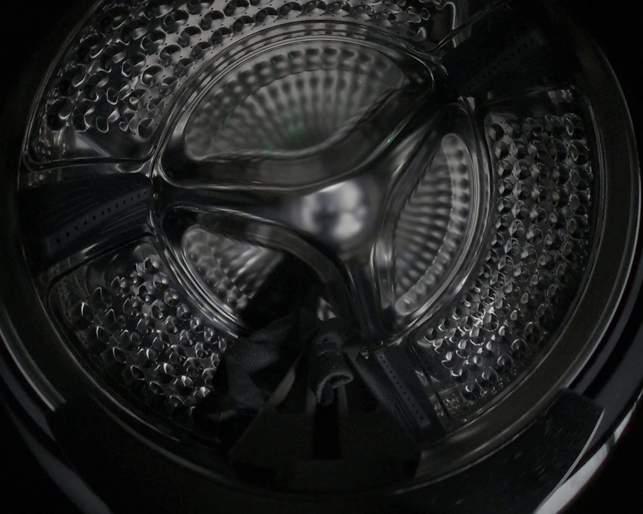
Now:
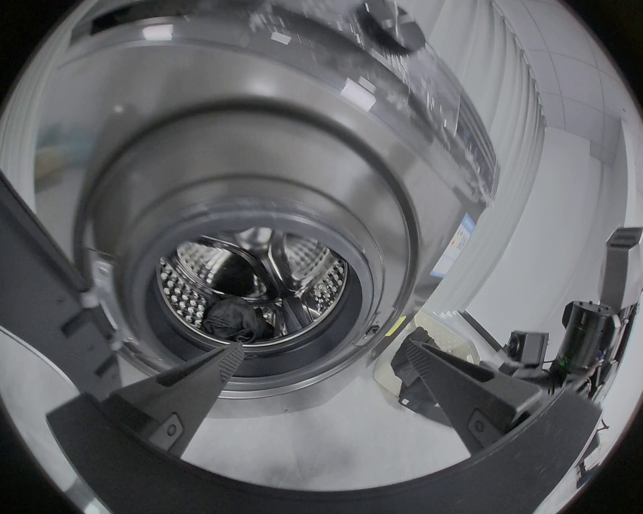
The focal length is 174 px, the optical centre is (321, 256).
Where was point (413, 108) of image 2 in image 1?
out of view
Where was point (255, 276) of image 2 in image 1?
[324, 302]
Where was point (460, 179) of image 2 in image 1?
out of view
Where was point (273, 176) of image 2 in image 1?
out of view
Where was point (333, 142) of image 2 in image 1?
out of view
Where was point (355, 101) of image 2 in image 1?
out of view
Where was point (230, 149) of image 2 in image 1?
out of view
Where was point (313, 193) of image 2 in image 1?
out of view
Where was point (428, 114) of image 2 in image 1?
out of view
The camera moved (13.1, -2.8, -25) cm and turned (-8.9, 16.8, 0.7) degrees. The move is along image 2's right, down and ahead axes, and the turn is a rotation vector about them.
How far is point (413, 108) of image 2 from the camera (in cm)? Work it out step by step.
In image 1: out of view, so can't triangulate
Depth by eye ~ 10.5 cm
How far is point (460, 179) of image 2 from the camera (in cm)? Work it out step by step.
In image 1: out of view, so can't triangulate
Depth by eye ~ 16.4 cm
